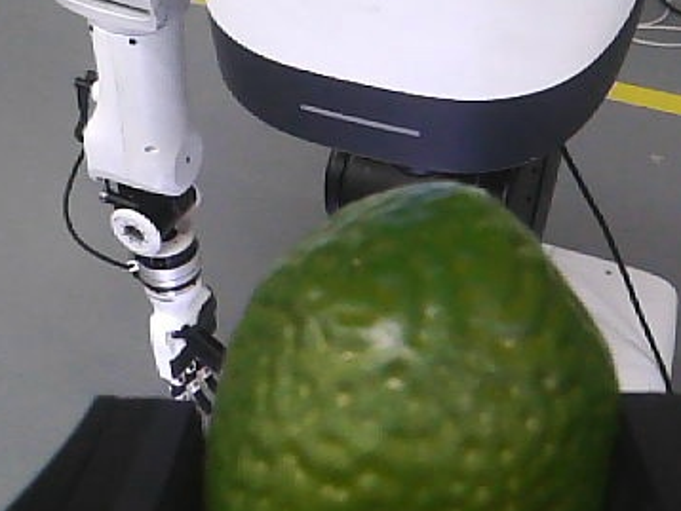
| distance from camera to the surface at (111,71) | 0.7 m |
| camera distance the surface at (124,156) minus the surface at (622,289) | -0.3 m |
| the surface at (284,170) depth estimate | 1.7 m |
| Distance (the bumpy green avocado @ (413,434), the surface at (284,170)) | 1.6 m |
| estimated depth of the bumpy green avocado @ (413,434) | 0.1 m |
